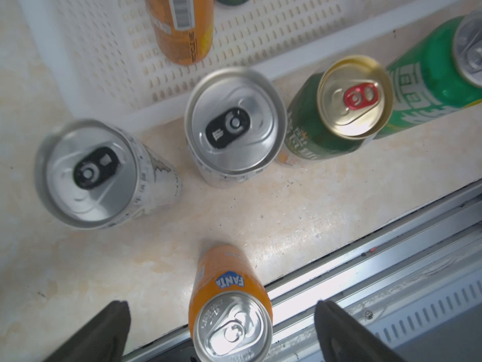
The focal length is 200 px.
Q: Of the two upright gridlines in a rule-of-thirds overlay, which one, right or left, is closer to the green can at (445, 74)?
1) right
2) left
A: 1) right
Q: Starting at the green can at (445, 74) in the picture, which horizontal direction leads away from the orange can at (182, 19), right or left?
1) left
2) right
A: 2) right
Q: Turn the image a quarter turn counterclockwise. Which of the green can at (445, 74) or the orange can at (182, 19) would then be further left?
1) the green can
2) the orange can
A: 2) the orange can
Q: If this photo were flipped upside down, would the slim silver can at (103, 180) appear above the orange can at (182, 19)?
1) yes
2) no
A: 1) yes
Q: If this photo were mirrored horizontally, which would appear on the left, the slim silver can at (103, 180) or the orange can at (182, 19)?
1) the orange can
2) the slim silver can
A: 1) the orange can
Q: If a robot cleared objects in order of distance from the camera, nearest first, would the orange can at (182, 19) be cleared before the slim silver can at (103, 180)?
1) no
2) yes
A: 1) no
